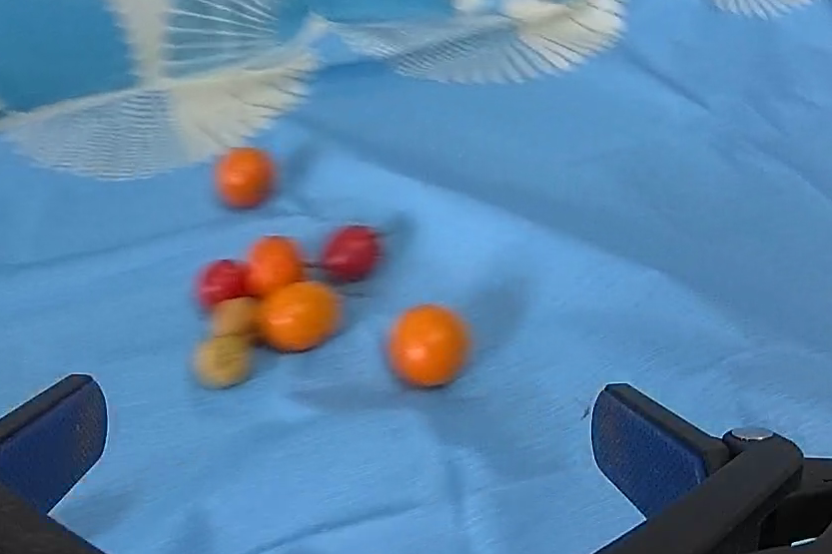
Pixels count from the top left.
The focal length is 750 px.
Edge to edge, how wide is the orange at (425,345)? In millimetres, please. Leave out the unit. 38
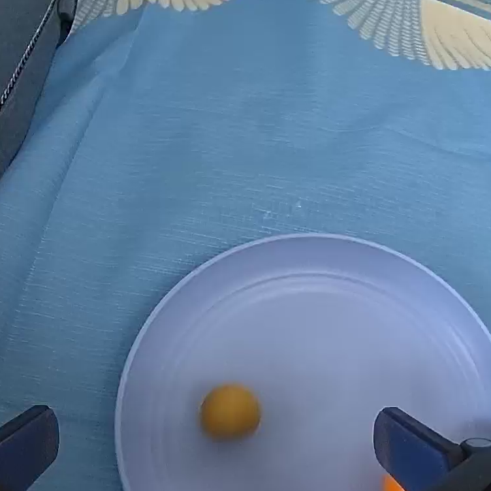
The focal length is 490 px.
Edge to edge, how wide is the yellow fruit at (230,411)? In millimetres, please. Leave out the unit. 28
